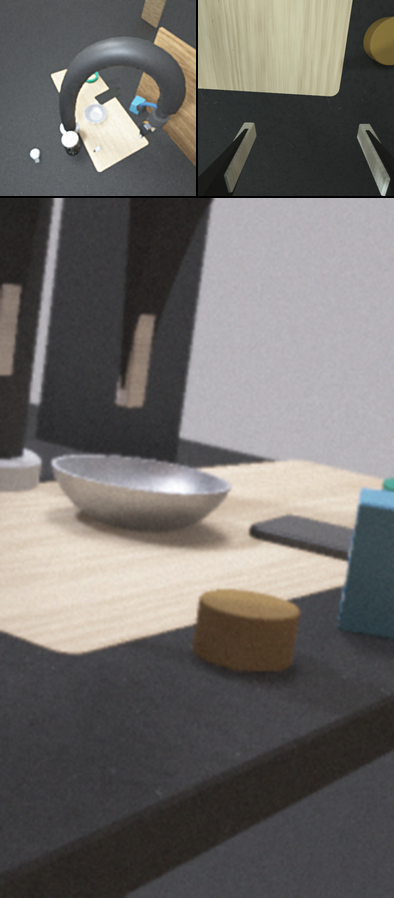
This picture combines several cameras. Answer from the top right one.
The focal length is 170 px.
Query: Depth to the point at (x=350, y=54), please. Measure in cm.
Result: 19 centimetres.
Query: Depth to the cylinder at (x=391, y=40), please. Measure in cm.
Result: 16 centimetres.
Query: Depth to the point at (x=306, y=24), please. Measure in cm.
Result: 18 centimetres.
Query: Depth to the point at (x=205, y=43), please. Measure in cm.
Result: 20 centimetres.
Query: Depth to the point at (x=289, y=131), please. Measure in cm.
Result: 24 centimetres.
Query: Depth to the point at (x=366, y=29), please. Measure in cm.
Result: 18 centimetres.
